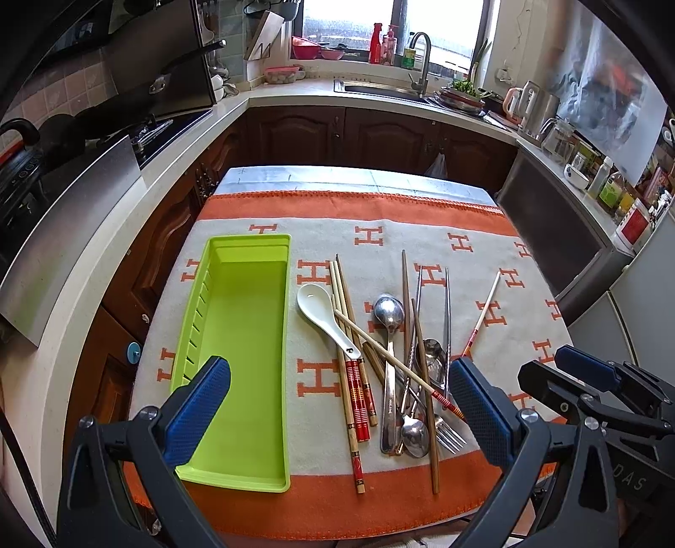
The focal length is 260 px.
Operator: What's the distance between the point at (323,406) and the point at (126,304)? Report lengths in centimeters.
Robot: Around 33.5 cm.
Operator: How far is the point at (222,115) from where the picture was taken? Report lengths in centimeters.
Robot: Around 54.8 cm.
Operator: Find the depth of the point at (522,254). Report lengths in centimeters.
Robot: Around 43.4 cm.
Operator: How far away from the viewer does the point at (323,406) sit? Report lengths in centimeters.
Robot: Around 25.1 cm.
Operator: In this picture, how far from the camera is the point at (358,484)? Report lengths in centimeters.
Robot: Around 19.7 cm.
Operator: Need the closer of the point at (285,261) and the point at (326,78) to the camera.
Robot: The point at (285,261).
Operator: Depth of the point at (126,304) from the viewer? Report lengths in centimeters.
Robot: Around 30.8 cm.
